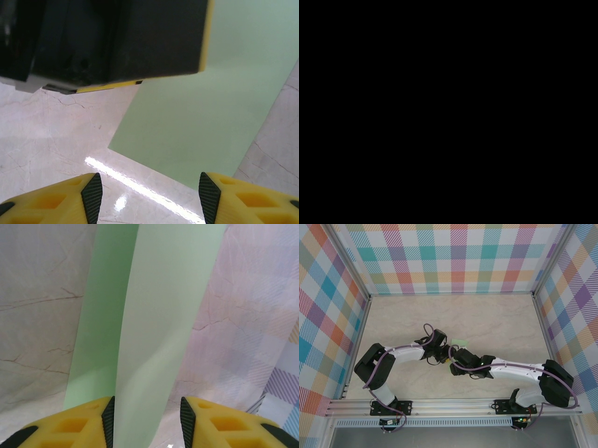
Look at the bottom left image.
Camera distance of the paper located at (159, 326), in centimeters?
13 cm
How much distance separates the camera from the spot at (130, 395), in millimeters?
141 mm
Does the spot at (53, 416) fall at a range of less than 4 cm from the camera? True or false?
false
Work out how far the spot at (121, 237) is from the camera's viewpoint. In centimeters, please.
9 cm
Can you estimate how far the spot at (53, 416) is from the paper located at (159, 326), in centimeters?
9 cm
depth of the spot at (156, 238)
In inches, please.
4 in
